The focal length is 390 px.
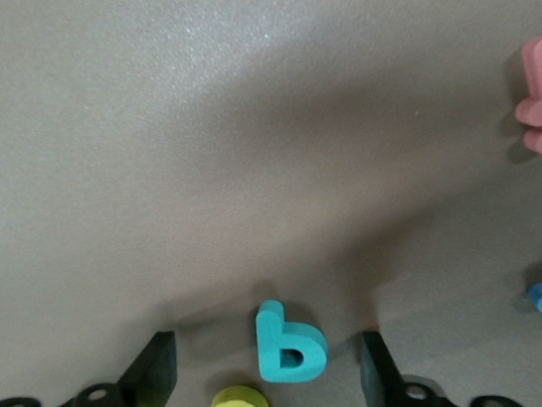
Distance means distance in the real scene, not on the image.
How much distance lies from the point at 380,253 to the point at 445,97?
0.056m

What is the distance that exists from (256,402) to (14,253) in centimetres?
11.0

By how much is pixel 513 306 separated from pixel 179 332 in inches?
4.98

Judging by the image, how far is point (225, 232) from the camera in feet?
0.461

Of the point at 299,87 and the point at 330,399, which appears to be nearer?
the point at 299,87

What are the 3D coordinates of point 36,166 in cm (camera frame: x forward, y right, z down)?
(14.1, -8.2, -1.3)

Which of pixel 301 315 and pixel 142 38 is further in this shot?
pixel 301 315

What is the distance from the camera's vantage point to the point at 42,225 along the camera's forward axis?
0.147 metres

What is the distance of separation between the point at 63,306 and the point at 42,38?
0.323ft

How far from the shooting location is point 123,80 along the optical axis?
128 millimetres

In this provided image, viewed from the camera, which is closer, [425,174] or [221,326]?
[425,174]

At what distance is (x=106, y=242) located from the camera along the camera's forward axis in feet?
0.482

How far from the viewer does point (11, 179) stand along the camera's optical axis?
143 mm

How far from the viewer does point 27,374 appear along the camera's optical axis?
0.170 meters

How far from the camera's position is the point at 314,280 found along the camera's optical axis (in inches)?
5.62

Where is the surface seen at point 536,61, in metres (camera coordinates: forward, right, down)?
(0.108, 0.077, -0.041)

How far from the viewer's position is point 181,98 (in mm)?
128

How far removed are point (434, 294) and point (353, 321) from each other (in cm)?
3.2

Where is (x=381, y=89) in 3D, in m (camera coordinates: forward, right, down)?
(0.120, 0.035, -0.036)

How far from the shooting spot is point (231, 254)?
0.143m

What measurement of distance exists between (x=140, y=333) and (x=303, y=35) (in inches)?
4.98
